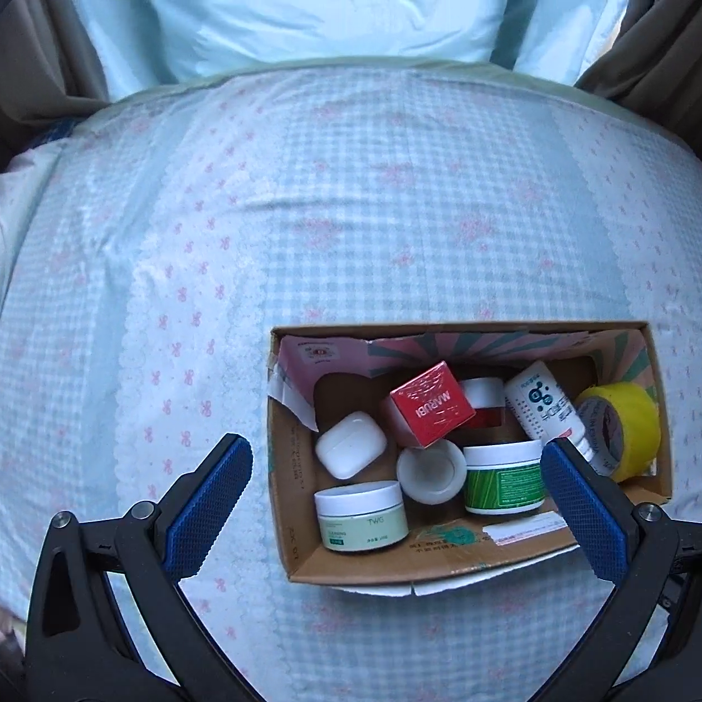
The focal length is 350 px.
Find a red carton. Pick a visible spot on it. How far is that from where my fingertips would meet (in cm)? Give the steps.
Where the fingertips would meet: at (397, 432), depth ≈ 13.1 cm
Red carton: at (432, 403), depth ≈ 21.0 cm
Ahead = object depth - fingertip depth = 21.0 - 13.1 = 7.9 cm
Right of the fingertips ≈ 2.1 cm
Down from the fingertips ≈ 0.3 cm
Distance = sqrt(ahead^2 + right^2 + down^2) = sqrt(7.9^2 + 2.1^2 + 0.3^2) = 8.2 cm
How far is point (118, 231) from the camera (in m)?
0.33
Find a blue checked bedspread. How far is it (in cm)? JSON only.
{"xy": [398, 195], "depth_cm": 37.1}
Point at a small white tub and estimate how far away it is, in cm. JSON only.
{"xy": [430, 471], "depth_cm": 25.4}
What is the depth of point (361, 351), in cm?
24.9
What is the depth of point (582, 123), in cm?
45.6
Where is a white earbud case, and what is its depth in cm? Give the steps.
Location: (351, 453)
Edges: (334, 425), (367, 466)
Size in pixels = sqrt((367 - 334)^2 + (466 - 425)^2) = 53 px
Physical size ≈ 4.4 cm
Distance = focal length * physical size / size in pixels = 350 * 4.4 / 53 = 29.1 cm
